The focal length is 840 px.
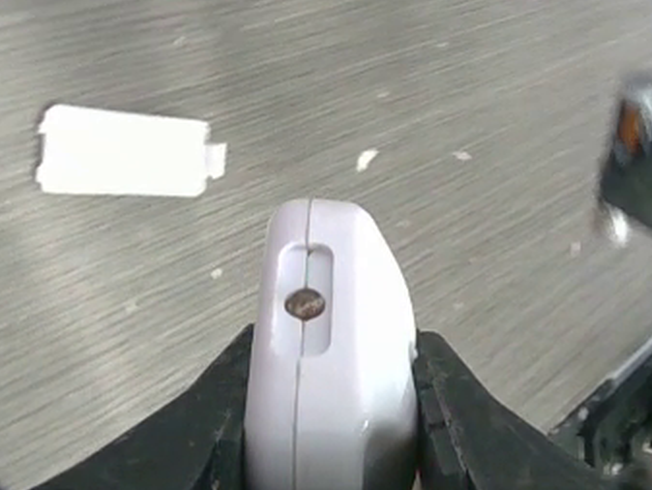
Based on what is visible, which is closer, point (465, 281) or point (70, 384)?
point (70, 384)

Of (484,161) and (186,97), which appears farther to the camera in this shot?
(484,161)

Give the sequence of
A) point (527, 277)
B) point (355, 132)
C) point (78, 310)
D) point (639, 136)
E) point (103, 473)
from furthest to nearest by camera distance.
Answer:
point (527, 277), point (355, 132), point (78, 310), point (639, 136), point (103, 473)

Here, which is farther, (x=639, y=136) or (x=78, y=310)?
(x=78, y=310)

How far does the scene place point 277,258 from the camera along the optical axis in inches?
4.34

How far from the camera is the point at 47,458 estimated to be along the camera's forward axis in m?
0.252

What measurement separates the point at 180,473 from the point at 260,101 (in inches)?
8.81

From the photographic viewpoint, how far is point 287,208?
0.117 m

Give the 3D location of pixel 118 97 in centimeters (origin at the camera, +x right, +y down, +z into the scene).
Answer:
(-6.2, -4.4, 25.4)

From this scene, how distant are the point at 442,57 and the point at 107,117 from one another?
167 millimetres

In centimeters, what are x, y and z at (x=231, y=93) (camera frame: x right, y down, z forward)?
(-3.2, -5.1, 28.4)

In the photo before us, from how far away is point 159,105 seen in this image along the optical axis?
264 mm

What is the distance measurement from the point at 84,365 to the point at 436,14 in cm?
20.6

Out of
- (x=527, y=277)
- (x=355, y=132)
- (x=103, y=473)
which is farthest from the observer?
(x=527, y=277)

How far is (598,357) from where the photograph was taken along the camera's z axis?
1.657 ft

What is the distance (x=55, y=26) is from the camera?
0.237 metres

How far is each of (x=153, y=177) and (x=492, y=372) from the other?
0.226 meters

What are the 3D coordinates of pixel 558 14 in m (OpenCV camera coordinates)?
(0.120, -0.119, 0.424)

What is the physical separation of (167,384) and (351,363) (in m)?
0.192

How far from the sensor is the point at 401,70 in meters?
0.344

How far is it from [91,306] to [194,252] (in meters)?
0.040

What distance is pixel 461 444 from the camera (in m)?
0.089

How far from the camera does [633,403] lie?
1.720ft
